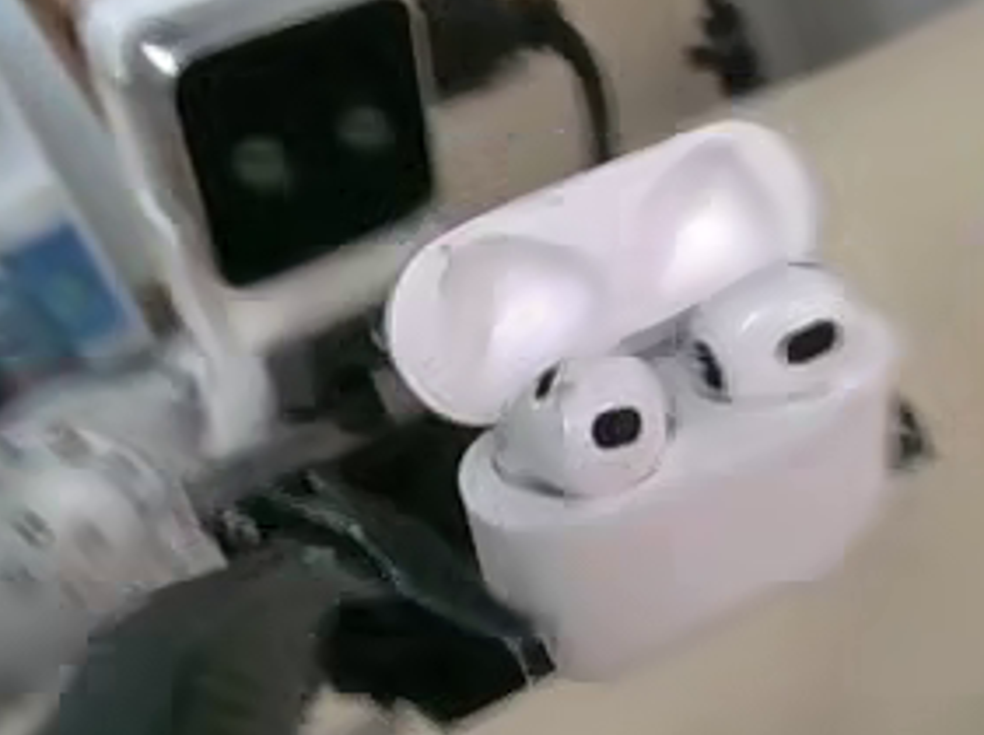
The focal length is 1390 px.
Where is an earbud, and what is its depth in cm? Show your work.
Position in the image: (586, 435)
Opposite edges: (499, 428), (670, 428)
Size in the image = 670 − 499 = 171 px
Real size ≈ 1.9 cm
Depth = focal length × real size ÷ size in the image = 1390 × 1.9 ÷ 171 = 15.4 cm
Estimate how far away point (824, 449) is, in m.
0.157
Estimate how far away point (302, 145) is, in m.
0.213
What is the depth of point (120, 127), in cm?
20.6
